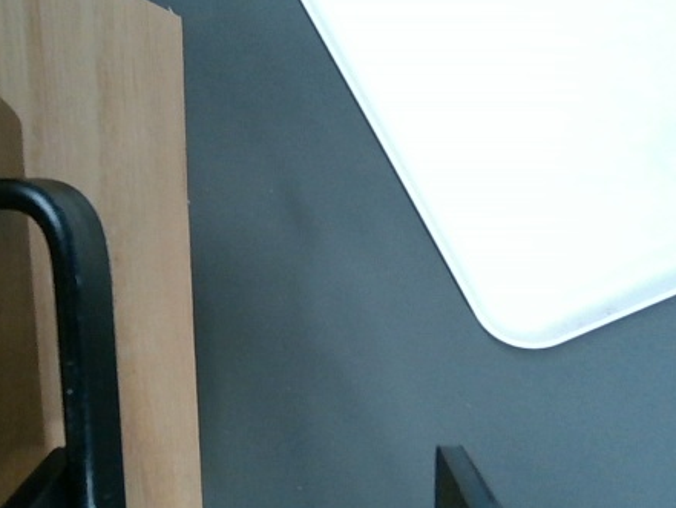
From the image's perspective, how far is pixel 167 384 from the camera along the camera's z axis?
0.215m

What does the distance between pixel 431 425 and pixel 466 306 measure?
8.6 cm

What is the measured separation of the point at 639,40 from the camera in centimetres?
33.5

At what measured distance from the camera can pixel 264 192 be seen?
41.1 centimetres

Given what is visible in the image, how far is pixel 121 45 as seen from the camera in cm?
19.6

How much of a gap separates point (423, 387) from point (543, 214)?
135 millimetres

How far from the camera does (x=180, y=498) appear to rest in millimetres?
220

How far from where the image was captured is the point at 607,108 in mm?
344

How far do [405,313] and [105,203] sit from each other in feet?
0.811

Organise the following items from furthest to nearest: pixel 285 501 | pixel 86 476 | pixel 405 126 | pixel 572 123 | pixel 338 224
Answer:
1. pixel 285 501
2. pixel 338 224
3. pixel 405 126
4. pixel 572 123
5. pixel 86 476

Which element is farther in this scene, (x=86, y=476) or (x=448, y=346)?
(x=448, y=346)

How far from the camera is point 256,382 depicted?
0.434m

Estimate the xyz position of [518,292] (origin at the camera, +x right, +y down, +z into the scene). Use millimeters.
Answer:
(110, 24, 371)

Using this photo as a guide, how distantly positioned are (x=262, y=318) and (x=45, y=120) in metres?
0.278

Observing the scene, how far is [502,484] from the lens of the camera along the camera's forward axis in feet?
1.289

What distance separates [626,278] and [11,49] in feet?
1.089

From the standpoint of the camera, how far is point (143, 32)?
0.207 m

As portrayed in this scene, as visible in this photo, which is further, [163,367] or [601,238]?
[601,238]

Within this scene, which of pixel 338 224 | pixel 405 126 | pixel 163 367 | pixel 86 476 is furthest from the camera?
pixel 338 224

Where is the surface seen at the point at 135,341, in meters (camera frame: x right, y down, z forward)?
(-0.070, 0.030, 0.198)

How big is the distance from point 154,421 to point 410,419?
0.772 ft

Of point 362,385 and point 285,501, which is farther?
point 285,501

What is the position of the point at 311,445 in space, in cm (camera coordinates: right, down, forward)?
(-2.0, 14.0, 42.9)
